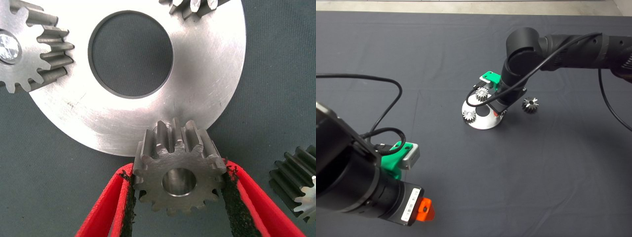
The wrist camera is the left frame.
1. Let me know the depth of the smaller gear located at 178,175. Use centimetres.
About 9.1 centimetres
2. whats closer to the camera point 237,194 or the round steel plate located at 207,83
Point 237,194
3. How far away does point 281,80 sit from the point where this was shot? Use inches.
About 5.0 inches
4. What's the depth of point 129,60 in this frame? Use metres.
About 0.119 metres
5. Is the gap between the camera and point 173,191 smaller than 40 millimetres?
No
